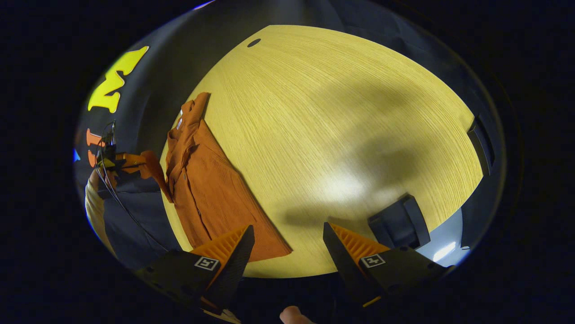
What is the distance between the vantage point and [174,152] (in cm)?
39.5

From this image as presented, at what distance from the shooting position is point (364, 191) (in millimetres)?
134

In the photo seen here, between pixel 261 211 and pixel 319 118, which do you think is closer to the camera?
pixel 319 118

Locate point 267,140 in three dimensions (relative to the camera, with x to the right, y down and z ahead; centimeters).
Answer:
(-2.9, -4.1, 20.7)

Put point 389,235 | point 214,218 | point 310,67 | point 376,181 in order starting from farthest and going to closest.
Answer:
point 214,218
point 310,67
point 376,181
point 389,235

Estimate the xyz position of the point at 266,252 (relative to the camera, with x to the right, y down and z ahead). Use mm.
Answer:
(-34, 154, 186)

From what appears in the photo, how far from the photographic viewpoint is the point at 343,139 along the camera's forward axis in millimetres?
151

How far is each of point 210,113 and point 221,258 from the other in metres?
0.38

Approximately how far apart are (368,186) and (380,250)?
3.08 inches

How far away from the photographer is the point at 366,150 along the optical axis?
137mm

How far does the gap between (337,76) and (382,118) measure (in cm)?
9.4

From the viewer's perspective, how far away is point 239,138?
0.24m

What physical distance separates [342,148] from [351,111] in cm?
5.3

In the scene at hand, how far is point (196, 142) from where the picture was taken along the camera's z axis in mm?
308

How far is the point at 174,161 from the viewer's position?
38.0cm

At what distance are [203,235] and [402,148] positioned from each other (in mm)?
442

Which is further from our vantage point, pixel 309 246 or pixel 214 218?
pixel 214 218

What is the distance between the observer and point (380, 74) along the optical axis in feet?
0.41

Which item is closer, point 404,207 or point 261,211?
point 404,207

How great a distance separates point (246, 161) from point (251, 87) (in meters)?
0.17

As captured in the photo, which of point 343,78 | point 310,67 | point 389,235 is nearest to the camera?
point 389,235

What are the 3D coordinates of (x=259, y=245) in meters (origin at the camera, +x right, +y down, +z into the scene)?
(-0.046, 0.146, 0.196)

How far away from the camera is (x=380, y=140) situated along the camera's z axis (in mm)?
129
